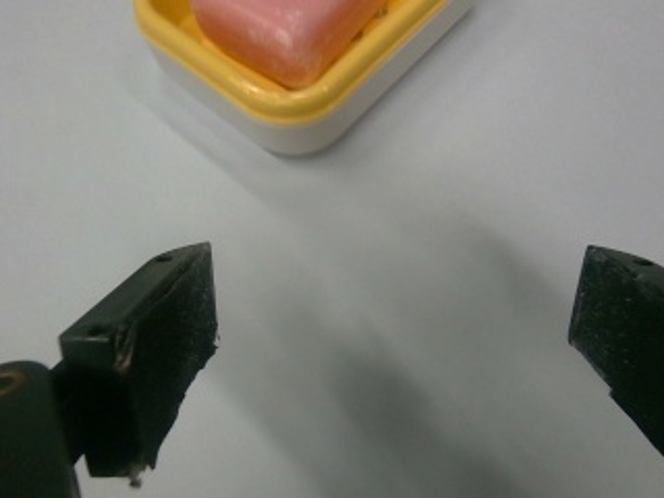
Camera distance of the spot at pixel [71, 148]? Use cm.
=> Its depth is about 18.8 cm.
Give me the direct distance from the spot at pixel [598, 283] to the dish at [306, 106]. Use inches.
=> They're about 4.0 in apart.
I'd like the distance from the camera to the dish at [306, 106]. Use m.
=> The depth is 0.147 m.
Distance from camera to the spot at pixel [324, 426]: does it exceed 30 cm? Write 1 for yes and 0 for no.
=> 0
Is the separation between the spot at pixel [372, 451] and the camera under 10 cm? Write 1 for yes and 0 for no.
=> 0
